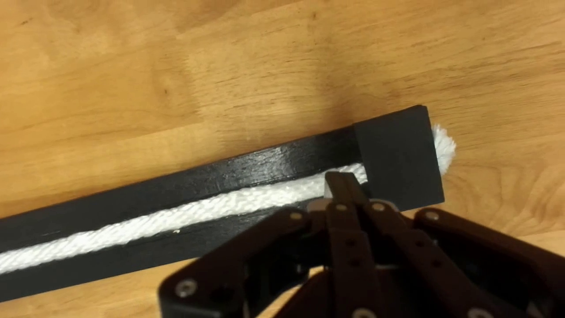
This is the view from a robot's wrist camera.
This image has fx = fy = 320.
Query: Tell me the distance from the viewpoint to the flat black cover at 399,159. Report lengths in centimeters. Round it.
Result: 23
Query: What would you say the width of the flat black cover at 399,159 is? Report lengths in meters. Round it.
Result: 0.05
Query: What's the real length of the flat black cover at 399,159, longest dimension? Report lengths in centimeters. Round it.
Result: 7
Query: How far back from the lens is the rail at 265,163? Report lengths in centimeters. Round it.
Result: 23
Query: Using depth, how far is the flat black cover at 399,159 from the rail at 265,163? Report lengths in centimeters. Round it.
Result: 9
